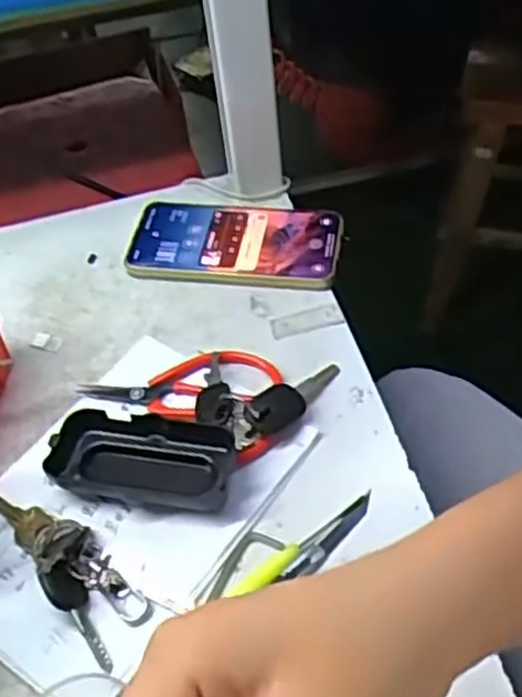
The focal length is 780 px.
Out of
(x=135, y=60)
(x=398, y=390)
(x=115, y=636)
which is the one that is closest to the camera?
(x=115, y=636)

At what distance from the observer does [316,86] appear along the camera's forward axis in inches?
68.24

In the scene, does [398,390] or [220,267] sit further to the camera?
[398,390]

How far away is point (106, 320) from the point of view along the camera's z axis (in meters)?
0.579

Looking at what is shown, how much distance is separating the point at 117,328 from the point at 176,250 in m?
0.078

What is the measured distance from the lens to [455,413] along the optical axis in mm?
650

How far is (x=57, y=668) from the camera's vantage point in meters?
0.411

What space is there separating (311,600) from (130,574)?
247 mm

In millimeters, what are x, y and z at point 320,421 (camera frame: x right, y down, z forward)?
(38, 46, 500)

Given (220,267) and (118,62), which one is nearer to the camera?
(220,267)

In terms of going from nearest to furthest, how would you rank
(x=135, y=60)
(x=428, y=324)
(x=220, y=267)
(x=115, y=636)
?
(x=115, y=636), (x=220, y=267), (x=428, y=324), (x=135, y=60)

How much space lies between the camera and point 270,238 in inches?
23.73

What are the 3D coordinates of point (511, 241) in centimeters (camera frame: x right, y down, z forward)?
(39.8, -17.0, 123.7)

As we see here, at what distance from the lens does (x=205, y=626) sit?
0.213m

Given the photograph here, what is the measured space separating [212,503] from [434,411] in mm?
260

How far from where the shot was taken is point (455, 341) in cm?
134.4

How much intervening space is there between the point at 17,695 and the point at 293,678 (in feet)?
0.877

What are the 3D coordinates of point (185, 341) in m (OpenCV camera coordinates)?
(-0.053, -0.005, 0.558)

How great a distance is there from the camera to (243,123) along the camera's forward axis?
61.4 cm

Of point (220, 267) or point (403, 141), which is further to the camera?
point (403, 141)

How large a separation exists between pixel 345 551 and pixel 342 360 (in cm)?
13.7

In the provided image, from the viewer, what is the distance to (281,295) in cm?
57.2

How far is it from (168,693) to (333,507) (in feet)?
0.878
